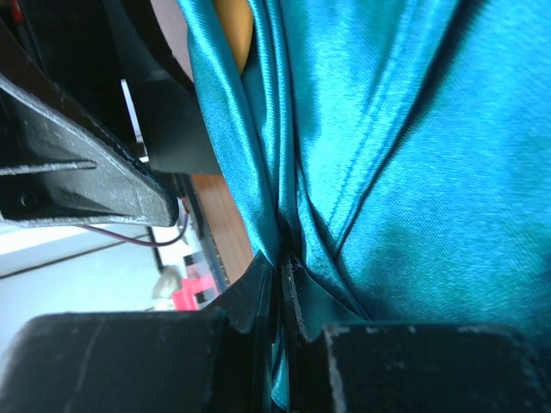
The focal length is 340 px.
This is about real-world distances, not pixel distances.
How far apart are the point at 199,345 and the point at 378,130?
0.057 metres

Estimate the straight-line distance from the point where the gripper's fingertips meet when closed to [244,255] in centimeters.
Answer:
12.1

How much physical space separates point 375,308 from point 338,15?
7.4 cm

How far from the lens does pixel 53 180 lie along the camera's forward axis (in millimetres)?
138

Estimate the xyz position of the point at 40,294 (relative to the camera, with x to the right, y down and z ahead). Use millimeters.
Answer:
(-1691, 578, 2334)

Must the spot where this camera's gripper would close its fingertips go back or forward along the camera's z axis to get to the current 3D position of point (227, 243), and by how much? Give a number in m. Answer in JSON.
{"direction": "forward", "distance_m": 0.179}

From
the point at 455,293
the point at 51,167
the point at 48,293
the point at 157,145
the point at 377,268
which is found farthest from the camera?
the point at 48,293

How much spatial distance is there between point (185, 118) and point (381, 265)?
0.121 m

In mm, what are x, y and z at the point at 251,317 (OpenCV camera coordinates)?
(-7, 23, 75)

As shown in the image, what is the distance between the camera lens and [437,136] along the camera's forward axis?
0.061 m

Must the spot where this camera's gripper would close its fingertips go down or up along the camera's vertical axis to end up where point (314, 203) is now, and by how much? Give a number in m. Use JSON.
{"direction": "up", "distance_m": 0.021}

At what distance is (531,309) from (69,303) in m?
2.825

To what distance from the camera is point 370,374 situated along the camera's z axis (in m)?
0.030

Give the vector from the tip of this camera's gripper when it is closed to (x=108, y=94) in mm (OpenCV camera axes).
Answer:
(-92, -81, 31)

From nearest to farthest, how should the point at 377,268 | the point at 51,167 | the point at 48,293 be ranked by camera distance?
the point at 377,268
the point at 51,167
the point at 48,293

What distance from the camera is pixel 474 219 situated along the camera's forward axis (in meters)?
0.059

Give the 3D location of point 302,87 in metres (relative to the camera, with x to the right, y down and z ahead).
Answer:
(0.006, -0.034, 0.093)

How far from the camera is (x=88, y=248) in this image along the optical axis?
2.492 meters

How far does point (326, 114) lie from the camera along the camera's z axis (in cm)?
8.7

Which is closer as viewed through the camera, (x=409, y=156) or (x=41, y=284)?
(x=409, y=156)

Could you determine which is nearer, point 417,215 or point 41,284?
point 417,215

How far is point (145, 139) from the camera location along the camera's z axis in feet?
0.605

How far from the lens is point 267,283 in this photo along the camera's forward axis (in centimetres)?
10.0

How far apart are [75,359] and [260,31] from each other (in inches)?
3.53

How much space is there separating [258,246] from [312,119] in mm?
51

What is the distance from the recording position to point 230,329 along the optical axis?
0.127ft

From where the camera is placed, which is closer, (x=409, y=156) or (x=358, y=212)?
(x=409, y=156)
